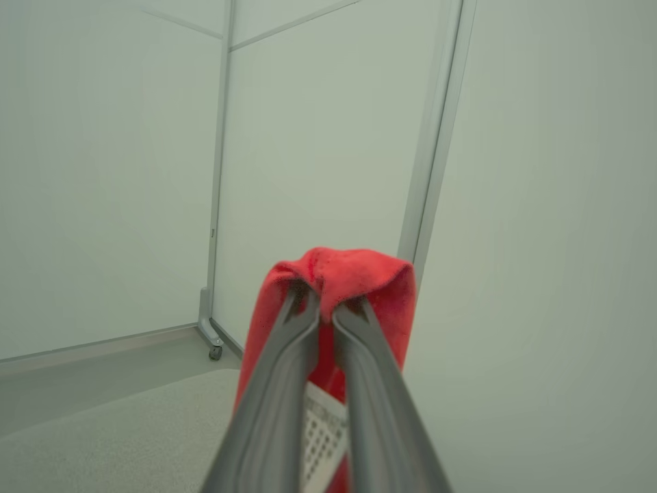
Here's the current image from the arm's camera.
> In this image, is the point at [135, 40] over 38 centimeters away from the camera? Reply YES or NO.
YES
